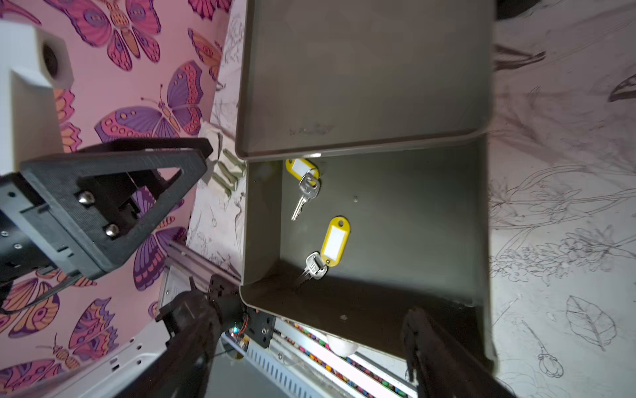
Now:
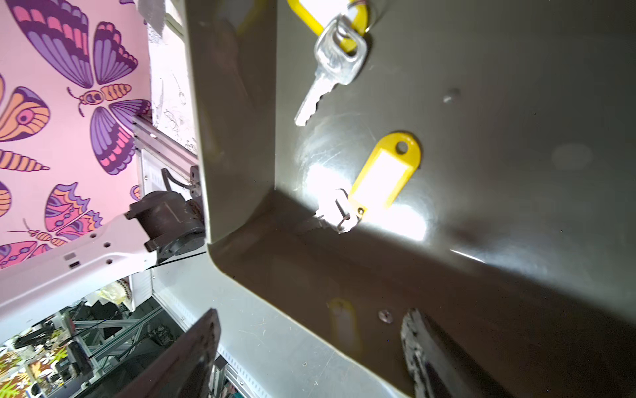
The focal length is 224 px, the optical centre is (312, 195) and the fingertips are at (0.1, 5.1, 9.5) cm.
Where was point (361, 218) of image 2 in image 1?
[329, 266]
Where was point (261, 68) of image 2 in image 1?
[275, 198]
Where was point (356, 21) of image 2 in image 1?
[314, 174]
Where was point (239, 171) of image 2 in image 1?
[263, 249]
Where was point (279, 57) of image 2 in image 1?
[283, 192]
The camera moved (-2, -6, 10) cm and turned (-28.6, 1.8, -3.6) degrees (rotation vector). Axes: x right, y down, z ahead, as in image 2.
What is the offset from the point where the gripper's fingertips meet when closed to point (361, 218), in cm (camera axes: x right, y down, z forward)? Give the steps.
Same point in image 1: (329, 266)
Lens distortion: small, but non-square pixels can throw off triangulation
Depth by eye: about 13.1 cm
Right of the camera = (x - centre x) * depth / focal length = (361 - 312) * 13.1 / 224 = 2.9 cm
Down from the camera = (y - centre y) * depth / focal length = (218 - 195) * 13.1 / 224 = 1.3 cm
From the fingertips = (right, down, depth) - fingertips = (2.9, 1.3, 13.1) - (0.1, 5.1, 9.5) = (2.8, -3.8, 3.6) cm
Would closing now pinch that exact spot? no
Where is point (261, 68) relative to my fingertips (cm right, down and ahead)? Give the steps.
Same point in image 1: (275, 198)
Lens distortion: small
Corrected for the turn = (275, 198) rotated by (28.6, -1.8, 3.6) degrees = (266, 73)
Disparity in x = 266 - 261 = 5 px, too small to triangulate
Depth by eye: about 12.0 cm
Right of the camera: about -2.8 cm
Down from the camera: about -6.4 cm
From the fingertips = (right, down, depth) - fingertips = (-2.8, -6.4, 12.0) - (0.1, 5.1, 9.5) = (-2.9, -11.5, 2.5) cm
Would closing now pinch that exact spot? no
